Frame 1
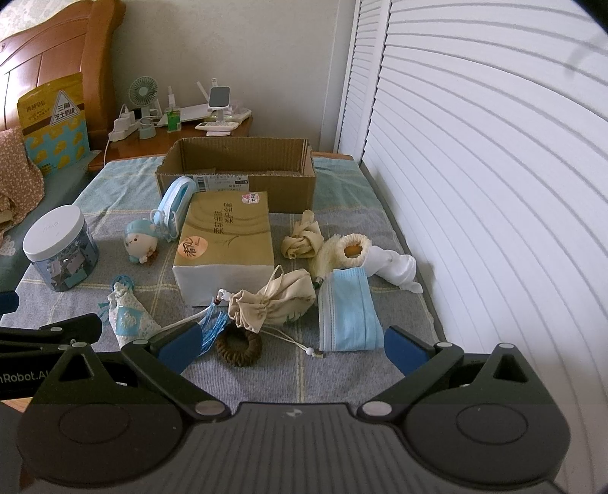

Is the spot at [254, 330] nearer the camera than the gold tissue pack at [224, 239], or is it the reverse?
The spot at [254, 330]

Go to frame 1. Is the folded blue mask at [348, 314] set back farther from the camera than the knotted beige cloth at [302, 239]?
No

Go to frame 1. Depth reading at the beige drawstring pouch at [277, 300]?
~0.234 m

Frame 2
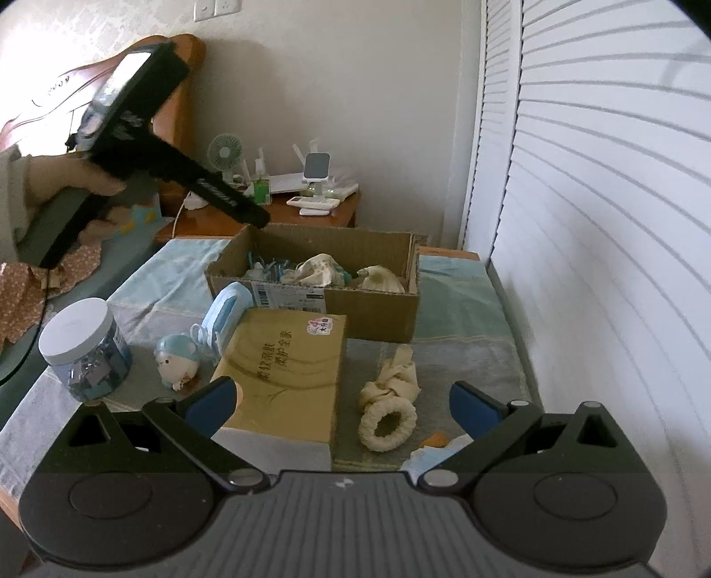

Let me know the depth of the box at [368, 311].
~0.326 m

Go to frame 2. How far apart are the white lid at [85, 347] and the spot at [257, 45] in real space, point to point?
~0.995 m

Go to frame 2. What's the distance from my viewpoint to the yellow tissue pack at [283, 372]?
~0.234 m

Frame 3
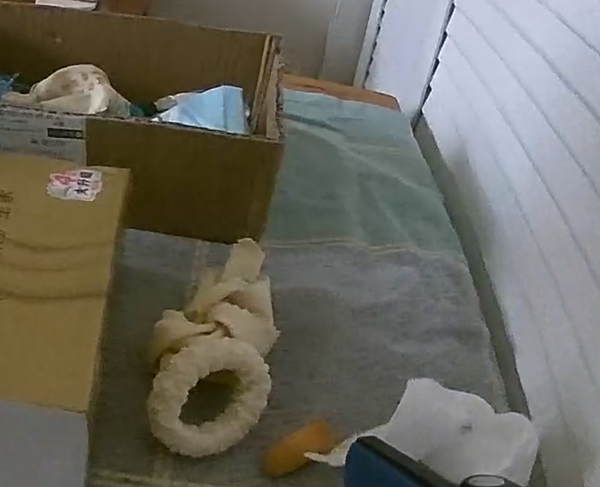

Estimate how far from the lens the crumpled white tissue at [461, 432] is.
~0.234 m

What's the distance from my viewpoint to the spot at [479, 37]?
~0.459 m

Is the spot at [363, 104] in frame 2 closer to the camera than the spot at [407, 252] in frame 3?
No

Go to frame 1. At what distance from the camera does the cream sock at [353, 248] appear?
~0.336 m

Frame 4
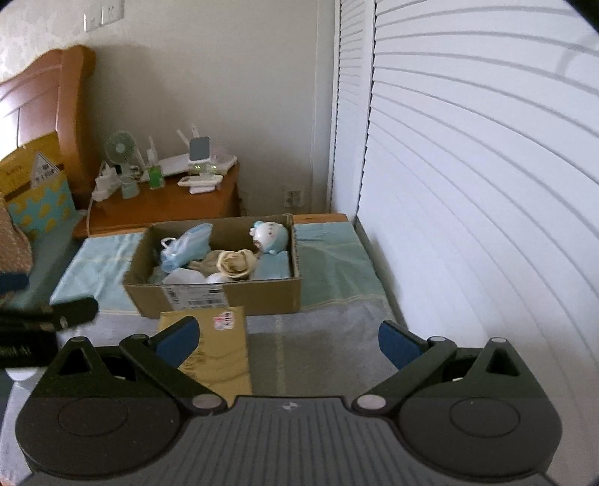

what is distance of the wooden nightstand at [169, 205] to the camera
~0.709 m

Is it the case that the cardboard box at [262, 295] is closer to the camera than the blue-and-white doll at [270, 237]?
Yes

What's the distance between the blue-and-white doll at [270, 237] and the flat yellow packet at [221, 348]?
~0.178 m

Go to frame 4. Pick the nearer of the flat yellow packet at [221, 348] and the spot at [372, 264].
The flat yellow packet at [221, 348]

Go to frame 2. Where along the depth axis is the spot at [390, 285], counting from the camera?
~0.390 m

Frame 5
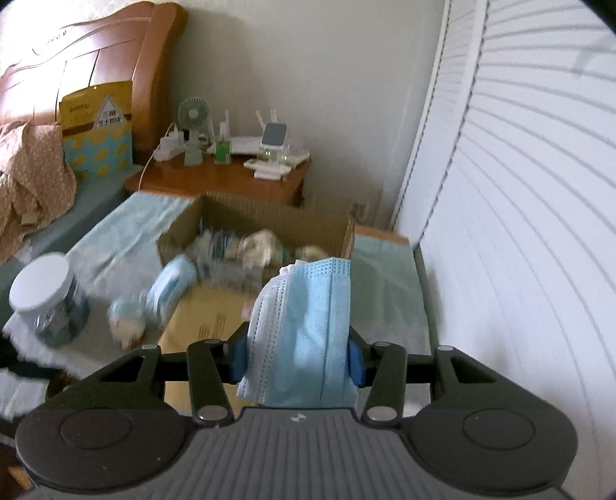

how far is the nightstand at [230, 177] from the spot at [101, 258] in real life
~0.455 m

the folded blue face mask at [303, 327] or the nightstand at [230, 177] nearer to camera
The folded blue face mask

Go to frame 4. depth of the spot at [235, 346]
~0.253 m

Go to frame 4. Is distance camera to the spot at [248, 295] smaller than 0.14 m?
No

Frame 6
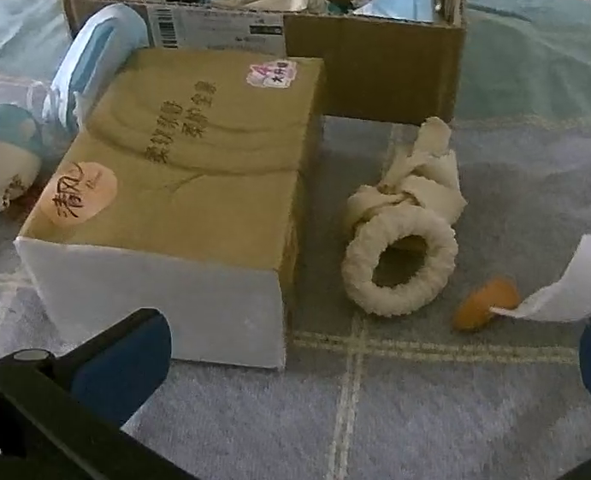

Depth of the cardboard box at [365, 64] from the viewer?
~0.316 m

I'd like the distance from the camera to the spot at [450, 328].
~0.248 m

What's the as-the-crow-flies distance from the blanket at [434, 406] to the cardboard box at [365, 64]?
~0.177 m

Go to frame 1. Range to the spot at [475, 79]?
~0.205 m

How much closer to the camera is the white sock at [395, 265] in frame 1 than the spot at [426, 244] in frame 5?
0.173 m

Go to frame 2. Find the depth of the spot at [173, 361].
~0.277 m

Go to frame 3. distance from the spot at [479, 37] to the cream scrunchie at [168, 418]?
~0.362 m

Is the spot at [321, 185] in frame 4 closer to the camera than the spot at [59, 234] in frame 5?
No

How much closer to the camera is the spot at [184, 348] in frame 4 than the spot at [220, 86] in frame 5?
0.739 m

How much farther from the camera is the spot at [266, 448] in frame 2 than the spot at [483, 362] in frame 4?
0.137 m

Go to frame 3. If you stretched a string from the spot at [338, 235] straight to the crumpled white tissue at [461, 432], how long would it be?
~0.149 m

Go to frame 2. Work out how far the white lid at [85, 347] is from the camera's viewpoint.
~0.246 m

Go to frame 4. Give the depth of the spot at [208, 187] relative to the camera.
~0.754 m

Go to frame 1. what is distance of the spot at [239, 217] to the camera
~0.296 m

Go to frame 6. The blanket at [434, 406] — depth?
~0.225 m

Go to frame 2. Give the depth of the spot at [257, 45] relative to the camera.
~0.765 m

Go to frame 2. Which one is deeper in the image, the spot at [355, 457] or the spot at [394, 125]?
The spot at [394, 125]

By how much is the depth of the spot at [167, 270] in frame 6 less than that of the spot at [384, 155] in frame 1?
0.272 m

